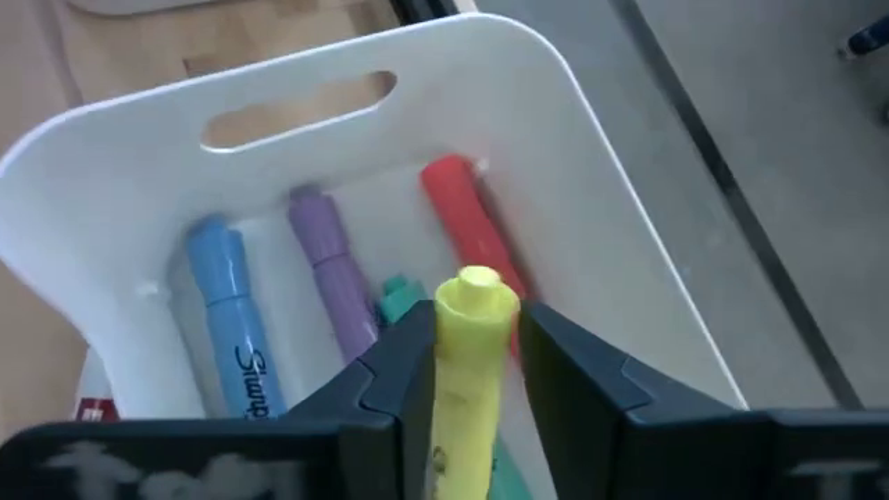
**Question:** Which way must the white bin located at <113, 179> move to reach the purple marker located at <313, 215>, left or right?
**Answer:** Right

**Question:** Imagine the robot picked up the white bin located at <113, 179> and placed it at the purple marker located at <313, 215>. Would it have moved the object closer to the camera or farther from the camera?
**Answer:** Farther

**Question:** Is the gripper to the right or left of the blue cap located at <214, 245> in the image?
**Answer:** Right

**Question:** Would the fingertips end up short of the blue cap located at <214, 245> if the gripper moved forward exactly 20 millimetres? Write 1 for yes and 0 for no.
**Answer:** 1

